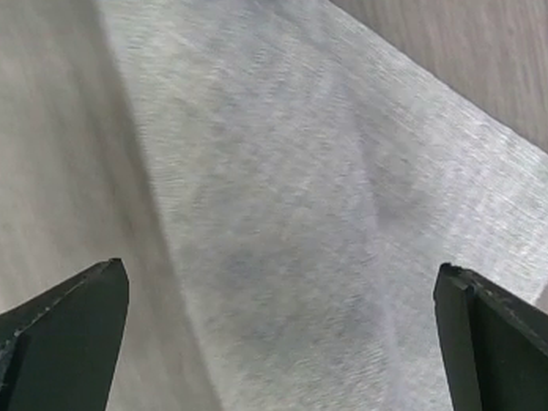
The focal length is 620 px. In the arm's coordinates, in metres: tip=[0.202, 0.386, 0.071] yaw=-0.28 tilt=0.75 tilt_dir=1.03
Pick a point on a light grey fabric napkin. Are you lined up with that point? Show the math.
Light grey fabric napkin: pixel (320, 170)
Spot straight below the gripper: (251, 245)
Error right in the image ≈ 0.022 m
Error up in the image ≈ 0.023 m
Image right, in the arm's axes = (cos(yaw), sin(yaw)) = (cos(-0.28), sin(-0.28)) = (0.961, -0.276)
Image up, in the arm's axes = (-sin(yaw), cos(yaw)) = (0.276, 0.961)
Move = error right · image right + error up · image up = 0.022 · (0.961, -0.276) + 0.023 · (0.276, 0.961) = (0.027, 0.016) m
New position = tip + move = (0.202, 0.386) + (0.027, 0.016) = (0.229, 0.402) m
Distance to move = √(0.027² + 0.016²) = 0.031 m
Lined up (within 0.02 m)? 0.031 ≥ 0.02, so no
